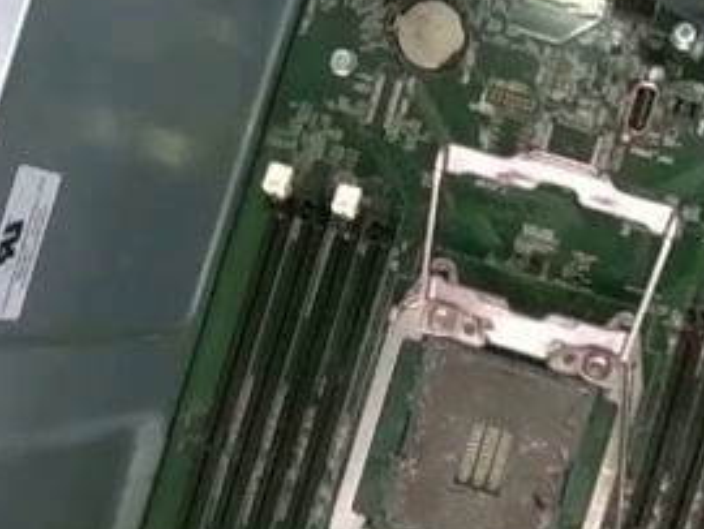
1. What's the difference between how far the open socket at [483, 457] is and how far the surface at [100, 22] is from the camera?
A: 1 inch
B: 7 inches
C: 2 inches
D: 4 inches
D
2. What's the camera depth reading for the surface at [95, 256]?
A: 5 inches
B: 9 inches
B
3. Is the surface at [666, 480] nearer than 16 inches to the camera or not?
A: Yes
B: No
A
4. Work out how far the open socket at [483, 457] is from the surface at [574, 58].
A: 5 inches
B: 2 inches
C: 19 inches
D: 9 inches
A
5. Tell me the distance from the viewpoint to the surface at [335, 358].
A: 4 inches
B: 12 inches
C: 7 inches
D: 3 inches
B
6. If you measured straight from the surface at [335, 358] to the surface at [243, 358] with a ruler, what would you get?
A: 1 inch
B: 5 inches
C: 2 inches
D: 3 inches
A
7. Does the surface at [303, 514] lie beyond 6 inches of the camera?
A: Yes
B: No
A
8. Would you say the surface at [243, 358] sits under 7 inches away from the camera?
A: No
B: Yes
A
